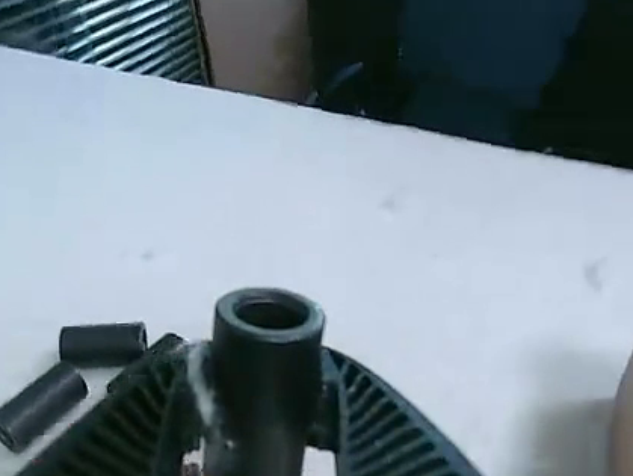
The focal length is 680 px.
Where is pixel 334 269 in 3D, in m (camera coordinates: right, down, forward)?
(0.009, 0.016, 0.340)

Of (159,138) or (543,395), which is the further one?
(159,138)

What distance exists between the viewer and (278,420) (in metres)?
0.12

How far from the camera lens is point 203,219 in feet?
1.21

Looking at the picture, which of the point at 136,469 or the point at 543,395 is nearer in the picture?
the point at 136,469

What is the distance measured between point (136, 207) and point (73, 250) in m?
0.05

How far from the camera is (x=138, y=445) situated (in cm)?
10.0

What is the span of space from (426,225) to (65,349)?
0.20 m

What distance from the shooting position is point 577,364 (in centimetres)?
30.1

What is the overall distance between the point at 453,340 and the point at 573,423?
59 mm

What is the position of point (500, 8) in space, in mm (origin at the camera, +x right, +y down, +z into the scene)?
(155, -194, 590)

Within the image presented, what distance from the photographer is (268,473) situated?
125 mm

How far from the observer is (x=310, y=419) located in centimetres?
12.4

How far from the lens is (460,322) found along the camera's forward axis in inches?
12.43

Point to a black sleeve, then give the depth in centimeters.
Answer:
(266, 372), 11.5 centimeters

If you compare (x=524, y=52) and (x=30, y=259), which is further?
(x=524, y=52)

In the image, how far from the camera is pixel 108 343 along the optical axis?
0.920 feet
